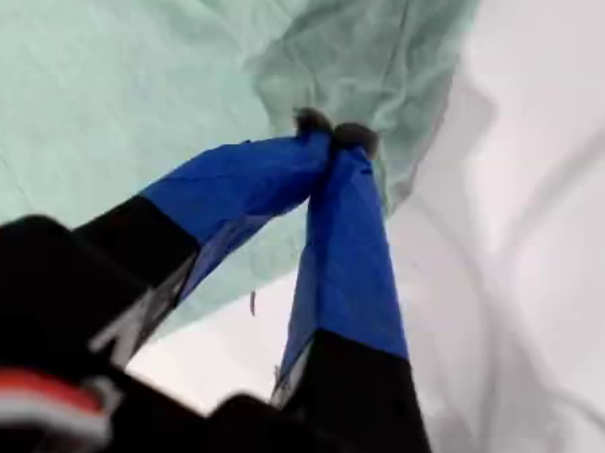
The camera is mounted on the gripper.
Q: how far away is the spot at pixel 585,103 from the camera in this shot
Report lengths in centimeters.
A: approx. 19.2 cm
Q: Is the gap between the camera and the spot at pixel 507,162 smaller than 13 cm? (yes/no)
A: no
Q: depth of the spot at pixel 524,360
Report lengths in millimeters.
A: approx. 228 mm
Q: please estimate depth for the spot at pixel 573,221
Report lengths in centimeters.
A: approx. 20.6 cm
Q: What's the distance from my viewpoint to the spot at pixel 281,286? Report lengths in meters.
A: approx. 0.271 m
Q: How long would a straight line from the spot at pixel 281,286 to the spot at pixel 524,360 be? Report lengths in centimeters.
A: approx. 9.8 cm
